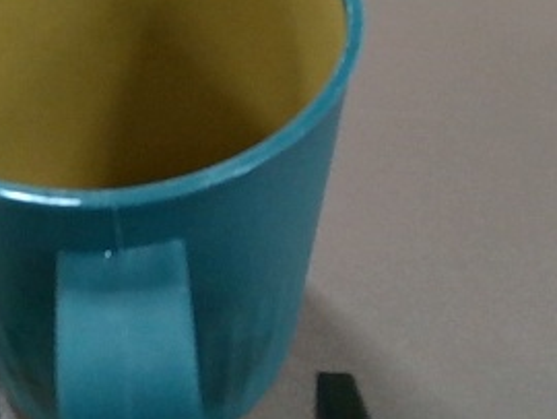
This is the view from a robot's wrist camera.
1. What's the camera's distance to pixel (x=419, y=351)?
Looks like 20.1 centimeters.
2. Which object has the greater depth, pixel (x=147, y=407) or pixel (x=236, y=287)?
Pixel (x=236, y=287) is the farther one.
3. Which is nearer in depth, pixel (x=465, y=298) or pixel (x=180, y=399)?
That's pixel (x=180, y=399).
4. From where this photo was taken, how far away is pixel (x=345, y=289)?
Pixel (x=345, y=289) sits about 21.0 centimeters away.
